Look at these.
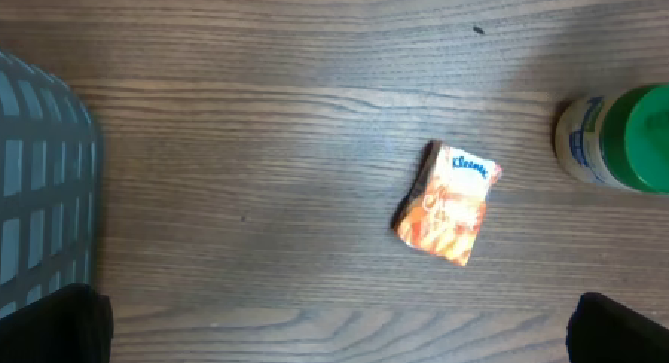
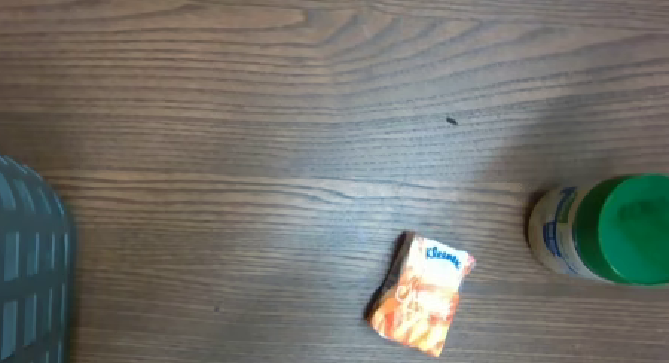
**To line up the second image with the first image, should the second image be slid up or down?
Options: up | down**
up

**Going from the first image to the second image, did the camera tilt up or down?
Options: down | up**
up

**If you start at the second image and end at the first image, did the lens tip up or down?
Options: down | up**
down

